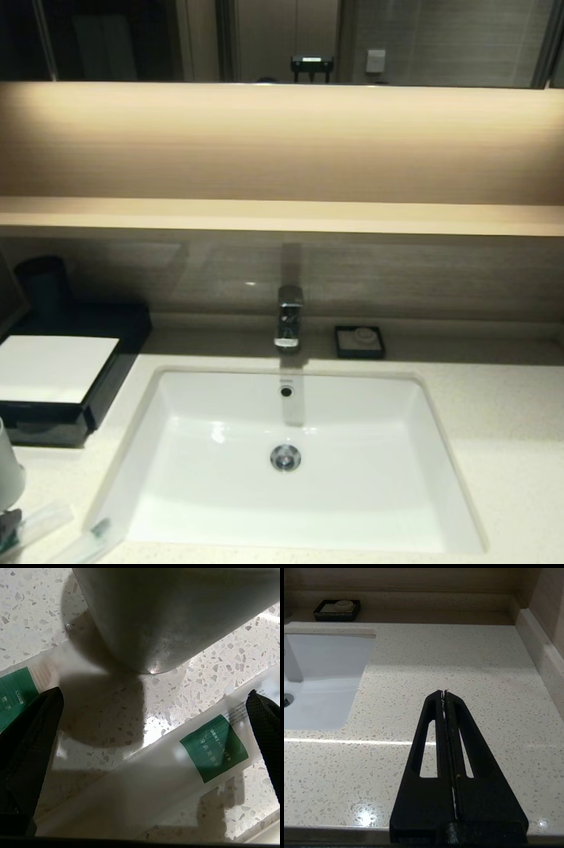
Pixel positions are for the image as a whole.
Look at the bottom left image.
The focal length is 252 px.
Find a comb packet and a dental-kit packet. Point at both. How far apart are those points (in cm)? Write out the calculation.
Comb packet: pixel (8, 698), depth ≈ 14.0 cm
Dental-kit packet: pixel (214, 747), depth ≈ 13.2 cm
Difference across the image ≈ 11.5 cm
Depth difference = 14.0 - 13.2 = 0.8 cm
Total distance = √(difference across the image² + depth difference²) = √(11.5² + 0.8²) = 11.5 cm
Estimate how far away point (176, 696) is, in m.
0.147
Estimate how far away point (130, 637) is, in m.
0.091
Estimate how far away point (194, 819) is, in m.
0.141
